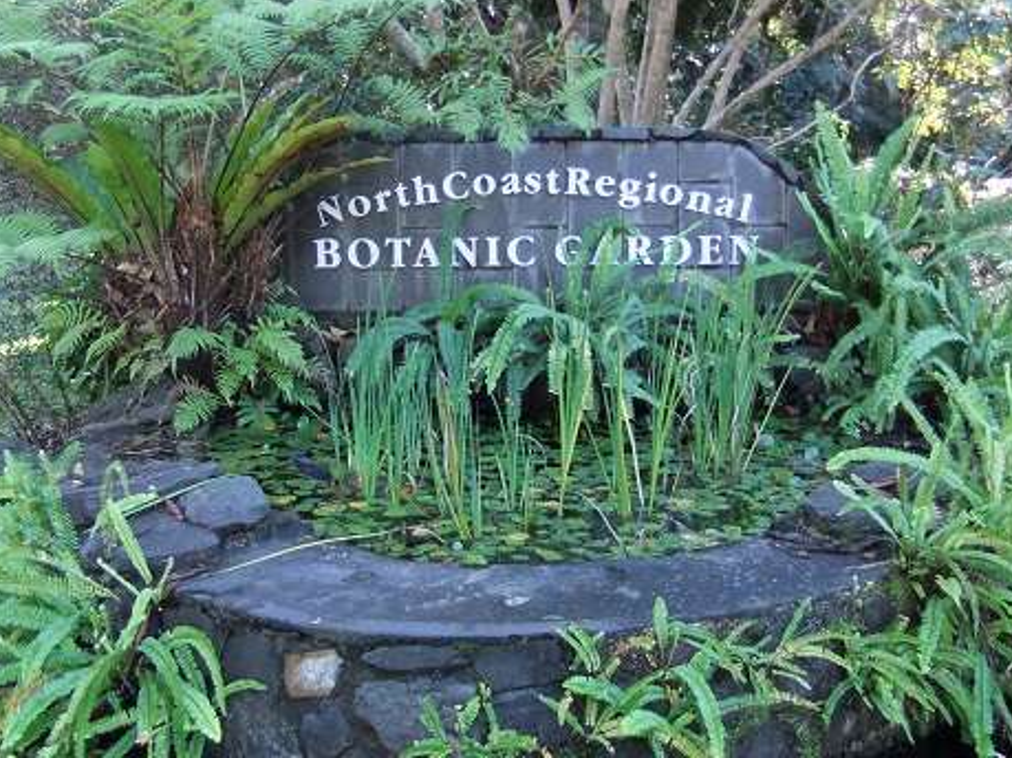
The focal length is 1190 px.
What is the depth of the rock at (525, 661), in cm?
244.3
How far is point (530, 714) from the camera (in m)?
2.424
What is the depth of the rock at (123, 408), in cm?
401.2
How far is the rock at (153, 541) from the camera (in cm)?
289.8
